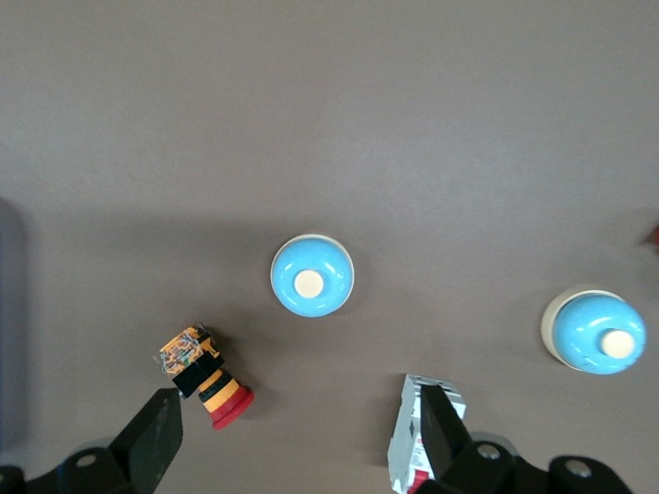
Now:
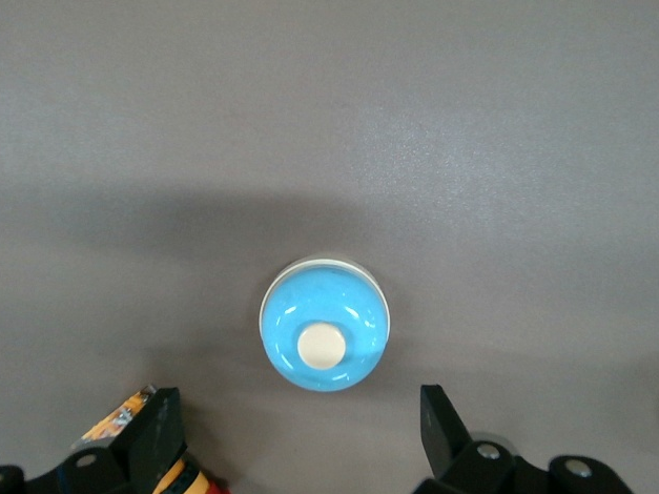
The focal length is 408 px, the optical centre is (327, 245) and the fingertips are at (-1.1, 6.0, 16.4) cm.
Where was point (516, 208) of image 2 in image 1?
[435, 199]
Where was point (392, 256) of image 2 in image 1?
[356, 233]
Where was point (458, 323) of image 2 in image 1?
[401, 275]
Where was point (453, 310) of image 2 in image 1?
[397, 267]
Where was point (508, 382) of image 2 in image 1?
[436, 314]
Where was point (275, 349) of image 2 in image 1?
[281, 290]
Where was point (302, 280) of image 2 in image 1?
[296, 247]
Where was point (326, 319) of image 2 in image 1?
[311, 268]
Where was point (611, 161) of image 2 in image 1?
[493, 168]
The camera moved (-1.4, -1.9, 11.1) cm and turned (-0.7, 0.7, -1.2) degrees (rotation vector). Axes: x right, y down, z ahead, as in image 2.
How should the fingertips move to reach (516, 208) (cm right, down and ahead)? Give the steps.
Match in image 1: (435, 199)
Lens distortion: small
With the camera's turn undone = (435, 199) rotated by (0.7, -0.7, 1.2) degrees = (431, 196)
Parallax in x = 431 - 516 = -85 px
Pixels from centre = 431 - 327 = 104 px
Depth = (focal length * move right - pixels from centre * move ahead) / parallax = (408 * (-1.4) - 104 * 11.1) / (-85) = (-571.2 - 1154.4) / (-85) = -1725.6 / (-85) = 20.3 cm
Right of the camera = (x - centre x) * depth / focal length = (516 - 327) * 20.3 / 408 = 9.4 cm
Down from the camera = (y - centre y) * depth / focal length = (208 - 245) * 20.3 / 408 = -1.8 cm
Offset = (right, down, depth) - fingertips = (9.4, -1.8, 20.3) - (-1.1, 6.0, 16.4) = (10.5, -7.8, 3.9) cm
Is that point where the fingertips would close? no
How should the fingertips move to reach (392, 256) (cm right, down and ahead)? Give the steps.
Match in image 1: (356, 233)
Lens distortion: small
With the camera's turn undone = (356, 233) rotated by (0.7, -0.7, 1.2) degrees = (351, 229)
Parallax in x = 351 - 392 = -41 px
Pixels from centre = 351 - 327 = 24 px
Depth = (focal length * move right - pixels from centre * move ahead) / parallax = (408 * (-1.4) - 24 * 11.1) / (-41) = (-571.2 - 266.4) / (-41) = -837.6 / (-41) = 20.4 cm
Right of the camera = (x - centre x) * depth / focal length = (392 - 327) * 20.4 / 408 = 3.2 cm
Down from the camera = (y - centre y) * depth / focal length = (256 - 245) * 20.4 / 408 = 0.5 cm
Offset = (right, down, depth) - fingertips = (3.2, 0.5, 20.4) - (-1.1, 6.0, 16.4) = (4.3, -5.5, 4.0) cm
Is that point where the fingertips would close? no
